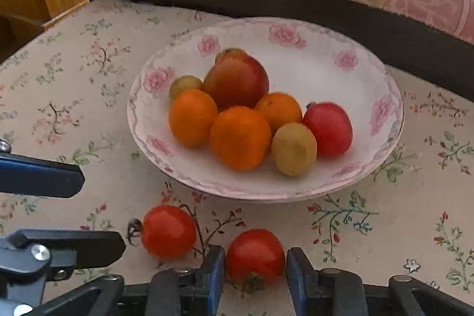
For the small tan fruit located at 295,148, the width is 1.0 inches.
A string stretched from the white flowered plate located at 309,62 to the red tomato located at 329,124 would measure 3.7 inches.
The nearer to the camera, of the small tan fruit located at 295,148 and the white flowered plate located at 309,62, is the small tan fruit.
